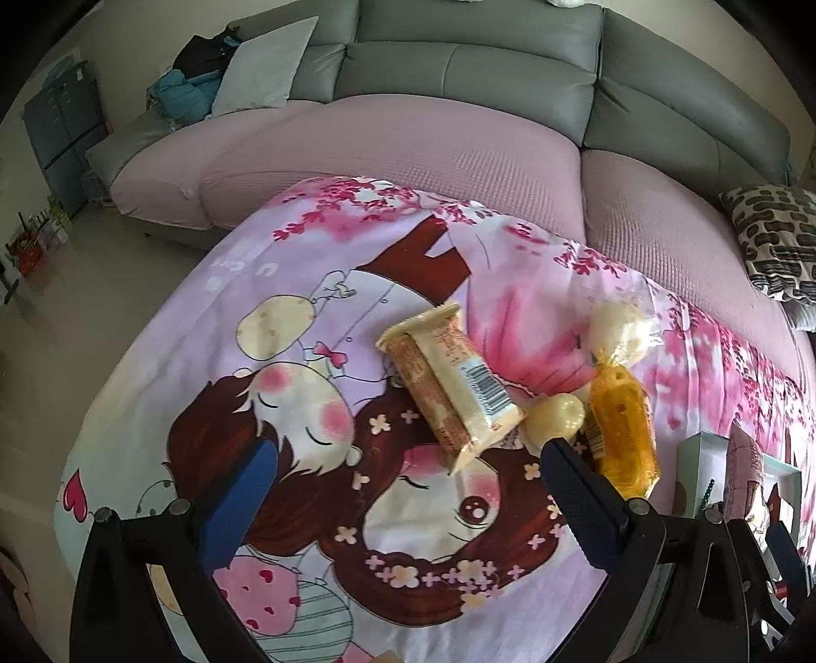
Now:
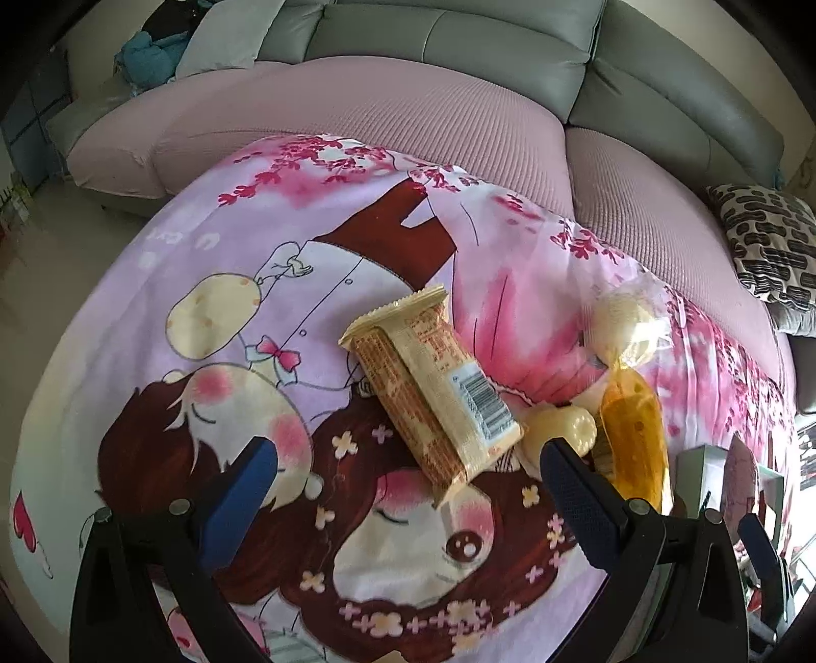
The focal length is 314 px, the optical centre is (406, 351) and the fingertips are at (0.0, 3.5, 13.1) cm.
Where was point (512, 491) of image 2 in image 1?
[516, 467]
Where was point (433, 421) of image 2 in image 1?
[447, 402]
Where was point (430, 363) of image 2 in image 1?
[444, 357]
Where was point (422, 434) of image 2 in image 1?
[439, 412]
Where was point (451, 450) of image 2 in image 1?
[461, 424]
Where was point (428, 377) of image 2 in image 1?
[442, 369]
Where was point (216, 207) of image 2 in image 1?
[272, 241]
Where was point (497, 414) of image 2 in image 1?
[497, 396]
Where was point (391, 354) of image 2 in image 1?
[416, 352]
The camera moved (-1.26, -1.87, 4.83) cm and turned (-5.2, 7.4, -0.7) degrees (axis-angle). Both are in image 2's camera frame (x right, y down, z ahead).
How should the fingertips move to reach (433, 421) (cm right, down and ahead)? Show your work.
In image 1: (447, 402)
Lens distortion: small
With the camera's turn undone = (447, 402) rotated by (5.2, -7.4, 0.7) degrees = (406, 373)
Shift in y = 373 - 421 = -48 px
Pixels from centre = 373 - 351 = 22 px
Depth = (focal length * move down - pixels from centre * move ahead) / shift = (314 * (-1.87) - 22 * 4.83) / (-48) = (-587.18 - 106.26) / (-48) = -693.44 / (-48) = 14.4 cm
Right of the camera = (x - centre x) * depth / focal length = (433 - 406) * 14.4 / 314 = 1.2 cm
Down from the camera = (y - centre y) * depth / focal length = (421 - 351) * 14.4 / 314 = 3.2 cm
From the fingertips = (right, down, depth) - fingertips = (1.2, 3.2, 14.4) - (0.0, 3.5, 13.1) = (1.2, -0.3, 1.3) cm
If I closed now, would that point be between the fingertips? maybe
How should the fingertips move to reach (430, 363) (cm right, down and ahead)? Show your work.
In image 1: (444, 357)
Lens distortion: small
With the camera's turn undone = (444, 357) rotated by (5.2, -7.4, 0.7) degrees = (403, 329)
Shift in y = 329 - 363 = -34 px
Pixels from centre = 329 - 351 = -22 px
Depth = (focal length * move down - pixels from centre * move ahead) / shift = (314 * (-1.87) - (-22) * 4.83) / (-34) = (-587.18 - (-106.26)) / (-34) = -480.92 / (-34) = 14.1 cm
Right of the camera = (x - centre x) * depth / focal length = (430 - 406) * 14.1 / 314 = 1.1 cm
Down from the camera = (y - centre y) * depth / focal length = (363 - 351) * 14.1 / 314 = 0.5 cm
From the fingertips = (right, down, depth) - fingertips = (1.1, 0.5, 14.1) - (0.0, 3.5, 13.1) = (1.1, -3.0, 1.0) cm
If I closed now, would that point be between the fingertips? no
